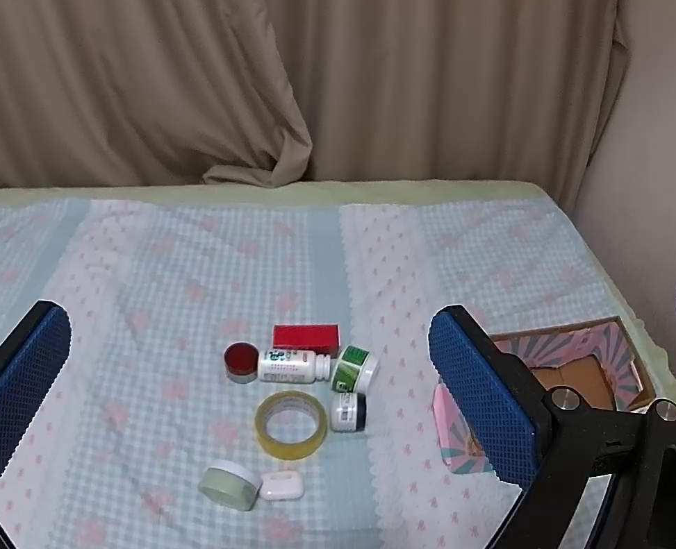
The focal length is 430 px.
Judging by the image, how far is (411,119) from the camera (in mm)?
1025

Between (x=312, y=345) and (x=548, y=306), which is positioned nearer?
(x=312, y=345)

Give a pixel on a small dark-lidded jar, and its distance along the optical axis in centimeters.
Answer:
(349, 411), 58.3 centimeters

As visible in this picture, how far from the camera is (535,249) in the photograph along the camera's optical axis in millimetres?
932

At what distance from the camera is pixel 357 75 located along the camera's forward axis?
0.934m

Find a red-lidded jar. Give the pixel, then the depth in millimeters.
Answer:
[240, 361], 639 millimeters

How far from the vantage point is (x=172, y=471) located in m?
0.526

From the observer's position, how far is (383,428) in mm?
622

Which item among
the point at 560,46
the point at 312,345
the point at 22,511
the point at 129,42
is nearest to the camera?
the point at 22,511

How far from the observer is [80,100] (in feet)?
2.795

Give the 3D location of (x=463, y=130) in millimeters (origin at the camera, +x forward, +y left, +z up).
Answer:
(1086, -353, 374)

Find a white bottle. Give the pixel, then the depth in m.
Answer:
(295, 366), 0.642 m

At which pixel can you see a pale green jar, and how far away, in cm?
(229, 486), 48.9 cm

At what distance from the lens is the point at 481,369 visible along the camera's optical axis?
96mm

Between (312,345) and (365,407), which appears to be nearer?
(365,407)

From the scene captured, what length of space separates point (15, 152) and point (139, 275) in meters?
0.641

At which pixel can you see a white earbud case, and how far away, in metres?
[281, 486], 0.531 metres

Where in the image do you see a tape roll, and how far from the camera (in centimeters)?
[292, 424], 61.7 centimeters

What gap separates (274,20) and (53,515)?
40.24 inches

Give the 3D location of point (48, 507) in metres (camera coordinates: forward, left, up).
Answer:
(0.433, 0.369, -0.357)

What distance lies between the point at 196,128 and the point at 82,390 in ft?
2.180

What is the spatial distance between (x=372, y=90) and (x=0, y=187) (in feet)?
3.711

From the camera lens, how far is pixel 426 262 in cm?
89.1
